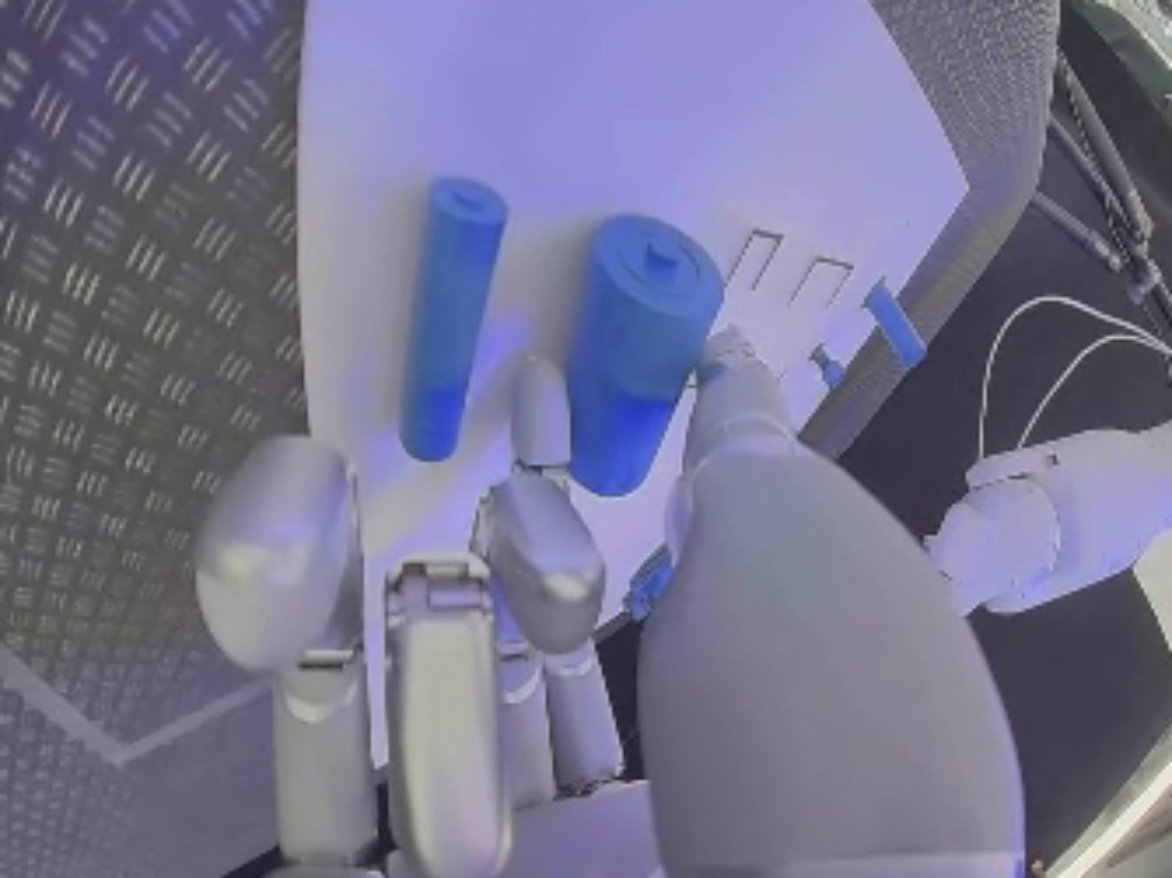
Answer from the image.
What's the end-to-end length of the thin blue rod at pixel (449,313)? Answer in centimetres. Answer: 4.7cm
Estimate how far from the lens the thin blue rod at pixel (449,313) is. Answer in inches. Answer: 3.0in
